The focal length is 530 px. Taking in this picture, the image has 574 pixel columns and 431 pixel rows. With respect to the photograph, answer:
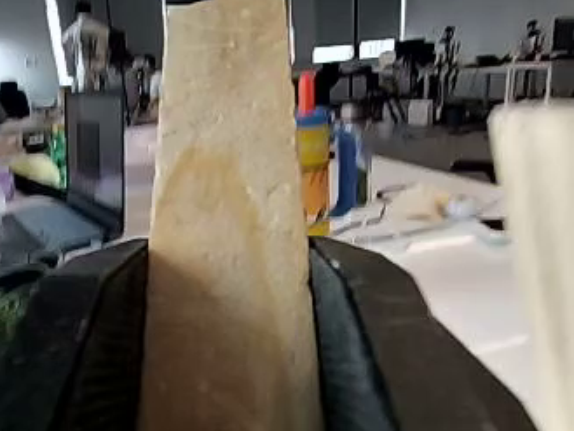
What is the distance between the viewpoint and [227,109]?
10.1 centimetres

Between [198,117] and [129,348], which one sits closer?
[129,348]

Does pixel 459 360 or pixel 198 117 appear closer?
pixel 459 360

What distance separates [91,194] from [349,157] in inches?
22.45

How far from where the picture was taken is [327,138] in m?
0.539

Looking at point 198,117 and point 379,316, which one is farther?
point 198,117

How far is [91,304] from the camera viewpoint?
0.064 m

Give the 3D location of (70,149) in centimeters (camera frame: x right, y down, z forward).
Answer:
(-44.9, -13.8, 105.1)

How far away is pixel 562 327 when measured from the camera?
167 mm

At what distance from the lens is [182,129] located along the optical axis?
0.099 metres

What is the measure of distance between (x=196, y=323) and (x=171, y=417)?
0.55 inches

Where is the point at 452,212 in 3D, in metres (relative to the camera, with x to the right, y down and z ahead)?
(0.253, -0.005, 0.857)

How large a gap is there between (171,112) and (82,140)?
3.176 feet

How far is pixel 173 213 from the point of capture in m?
0.090

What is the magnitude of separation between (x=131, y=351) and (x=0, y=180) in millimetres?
1279

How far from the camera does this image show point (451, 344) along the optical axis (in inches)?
2.49

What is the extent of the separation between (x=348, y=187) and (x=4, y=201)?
876 mm

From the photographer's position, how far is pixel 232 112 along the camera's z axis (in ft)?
0.329

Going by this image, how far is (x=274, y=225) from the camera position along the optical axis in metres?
0.089

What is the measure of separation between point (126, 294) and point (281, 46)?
62 mm

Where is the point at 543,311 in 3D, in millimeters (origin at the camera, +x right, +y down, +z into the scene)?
(77, 29, 173)
